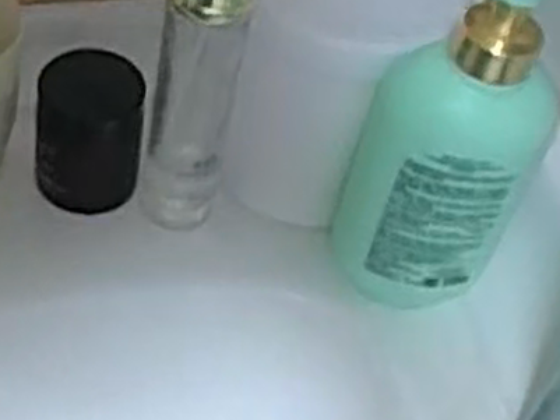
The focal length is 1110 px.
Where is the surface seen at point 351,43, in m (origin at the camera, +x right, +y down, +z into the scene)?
(0.034, -0.079, 0.530)

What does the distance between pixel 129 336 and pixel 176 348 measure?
1.01 inches

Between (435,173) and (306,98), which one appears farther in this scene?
(306,98)

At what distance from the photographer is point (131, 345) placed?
0.583m

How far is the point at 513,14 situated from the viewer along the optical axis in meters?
0.472

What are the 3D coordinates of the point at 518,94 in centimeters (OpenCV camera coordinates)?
(10.2, -5.0, 48.6)

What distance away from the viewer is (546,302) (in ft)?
1.890

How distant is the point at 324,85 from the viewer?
0.553 m

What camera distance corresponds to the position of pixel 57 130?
574 mm

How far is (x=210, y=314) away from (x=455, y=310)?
0.126 meters

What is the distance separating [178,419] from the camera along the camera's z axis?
592 millimetres

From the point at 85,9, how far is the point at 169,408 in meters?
0.247

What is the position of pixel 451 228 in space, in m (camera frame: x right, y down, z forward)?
(0.080, 0.008, 0.532)

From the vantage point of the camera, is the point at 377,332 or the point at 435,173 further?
the point at 377,332

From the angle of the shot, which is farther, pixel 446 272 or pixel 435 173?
pixel 446 272

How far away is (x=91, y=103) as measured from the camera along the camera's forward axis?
22.61 inches

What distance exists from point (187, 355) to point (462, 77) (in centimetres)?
21.1

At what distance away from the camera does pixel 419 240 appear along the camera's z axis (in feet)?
1.775

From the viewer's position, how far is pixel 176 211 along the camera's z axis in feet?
1.989

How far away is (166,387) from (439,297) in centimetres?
14.9

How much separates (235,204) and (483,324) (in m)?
0.145
